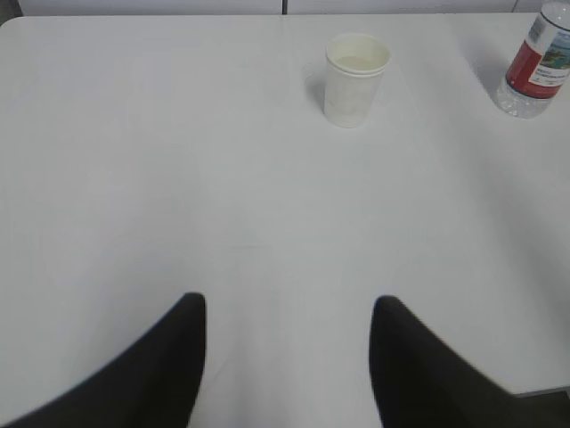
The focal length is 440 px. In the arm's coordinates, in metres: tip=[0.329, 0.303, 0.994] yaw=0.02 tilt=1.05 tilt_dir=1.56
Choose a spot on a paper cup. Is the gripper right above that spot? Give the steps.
Paper cup: pixel (357, 57)
Spot straight below the gripper: below the picture
Offset right in the picture ≈ 0.088 m
Offset up in the picture ≈ 0.394 m
Picture right, in the arm's axes = (cos(yaw), sin(yaw)) = (cos(0.02), sin(0.02)) = (1.000, 0.020)
Picture up, in the arm's axes = (-sin(yaw), cos(yaw)) = (-0.020, 1.000)
Move = offset right * picture right + offset up * picture up = 0.088 * (1.000, 0.020) + 0.394 * (-0.020, 1.000) = (0.080, 0.396) m
New position = tip + move = (0.329, 0.303) + (0.080, 0.396) = (0.409, 0.699) m
Distance to move = sqrt(0.080^2 + 0.396^2) = 0.404 m
Lined up (within 0.02 m)? 0.404 >= 0.02, so no
